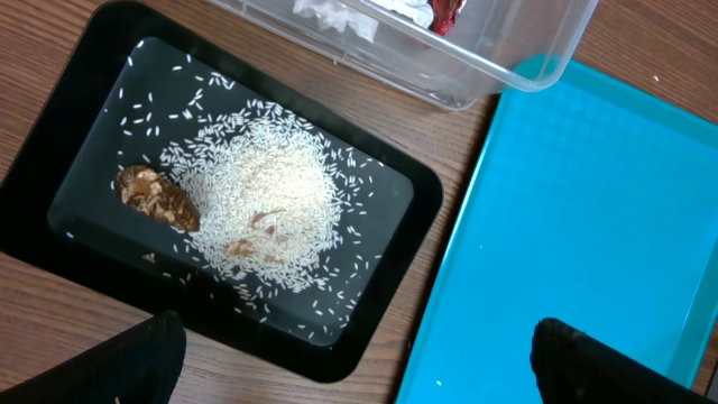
Need depth of pixel (276,21) from the camera. Measure in cm.
approximately 28 centimetres
Is it pixel (26,378) or pixel (668,129) that's farther from the camera?
pixel (668,129)
How far from pixel (508,60) is pixel (295,331), in cm?
approximately 29 centimetres
